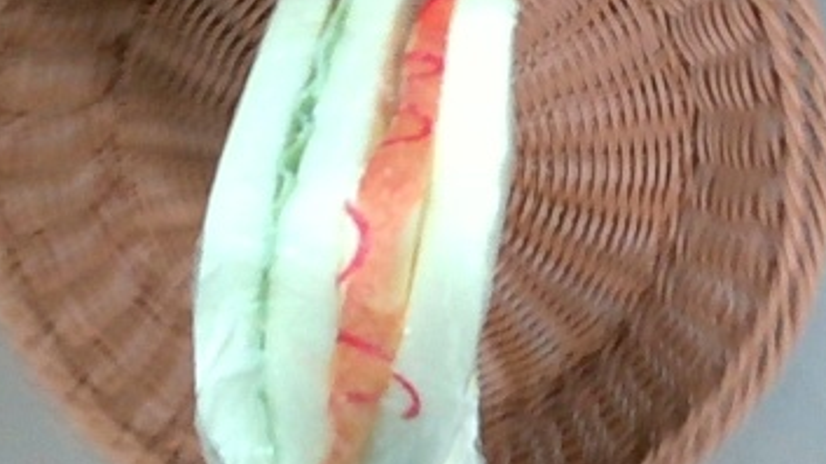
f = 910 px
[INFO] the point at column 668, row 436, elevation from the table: 0.056 metres
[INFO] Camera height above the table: 0.338 metres
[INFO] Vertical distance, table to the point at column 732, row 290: 0.042 metres
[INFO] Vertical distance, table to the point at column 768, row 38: 0.055 metres
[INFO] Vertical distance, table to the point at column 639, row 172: 0.016 metres
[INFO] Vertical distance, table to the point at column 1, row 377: 0.000 metres
